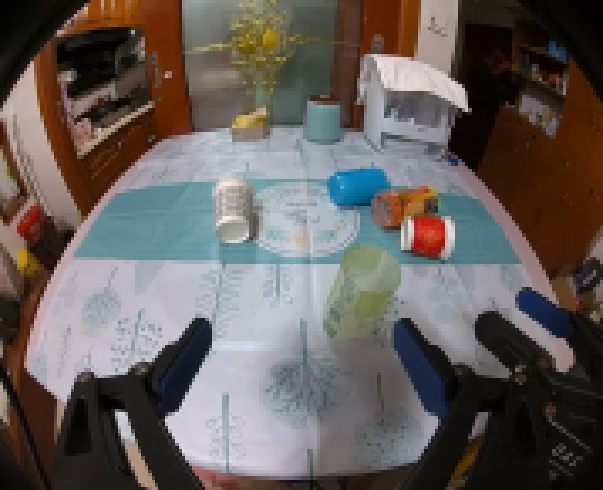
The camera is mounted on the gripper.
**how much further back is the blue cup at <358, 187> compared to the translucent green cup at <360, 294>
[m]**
Around 0.201 meters, I think.

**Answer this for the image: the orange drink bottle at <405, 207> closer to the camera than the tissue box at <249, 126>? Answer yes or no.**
Yes.

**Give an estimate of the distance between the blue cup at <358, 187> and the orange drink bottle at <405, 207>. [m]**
Estimated: 0.090 meters.

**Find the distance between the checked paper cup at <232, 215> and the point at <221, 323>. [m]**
Around 0.147 meters, point to point.

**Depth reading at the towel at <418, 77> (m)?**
Looks like 0.400 meters.

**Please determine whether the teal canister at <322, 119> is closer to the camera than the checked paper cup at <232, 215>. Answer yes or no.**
No.

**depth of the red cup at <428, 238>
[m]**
0.306 meters or so.

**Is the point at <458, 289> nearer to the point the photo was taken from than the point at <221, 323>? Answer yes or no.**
No.

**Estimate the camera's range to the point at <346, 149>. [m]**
The depth is 0.594 meters.

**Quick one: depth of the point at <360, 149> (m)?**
That's 0.604 meters.

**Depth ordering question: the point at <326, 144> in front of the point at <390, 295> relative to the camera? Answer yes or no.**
No.

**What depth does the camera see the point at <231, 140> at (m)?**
Depth: 0.621 meters.

